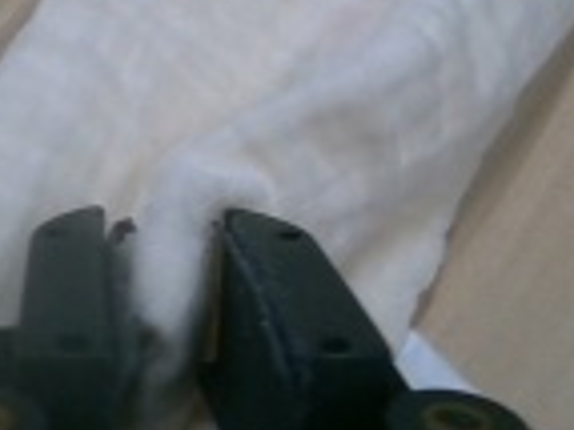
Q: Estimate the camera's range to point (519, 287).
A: Approx. 14.3 centimetres
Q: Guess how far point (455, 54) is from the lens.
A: Approx. 12.9 centimetres
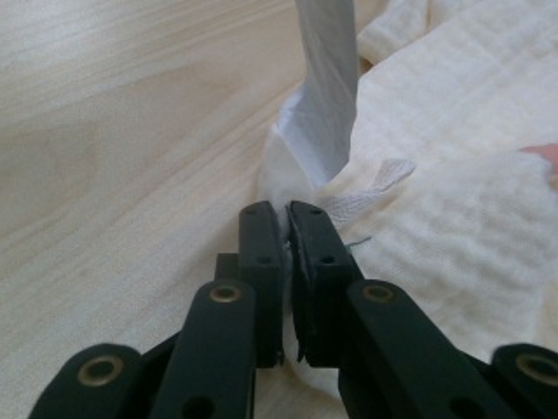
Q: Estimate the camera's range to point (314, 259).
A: Approx. 7.7 centimetres
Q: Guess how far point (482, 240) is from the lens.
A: Approx. 11.6 centimetres
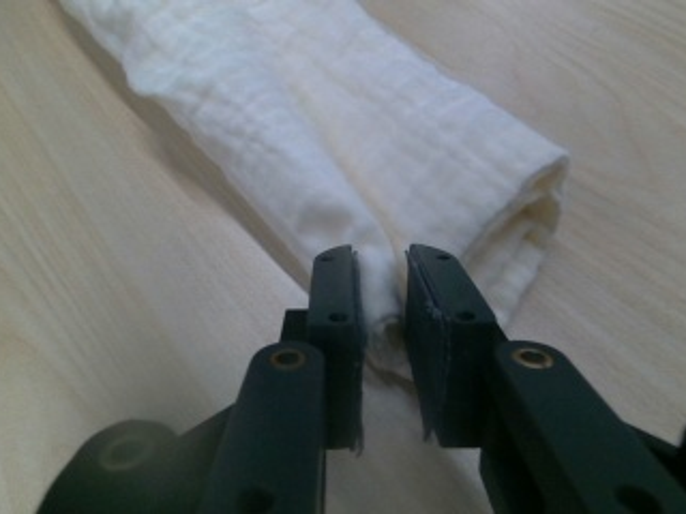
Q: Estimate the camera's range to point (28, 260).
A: Approx. 13.8 centimetres
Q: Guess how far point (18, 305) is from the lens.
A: Approx. 13.2 centimetres
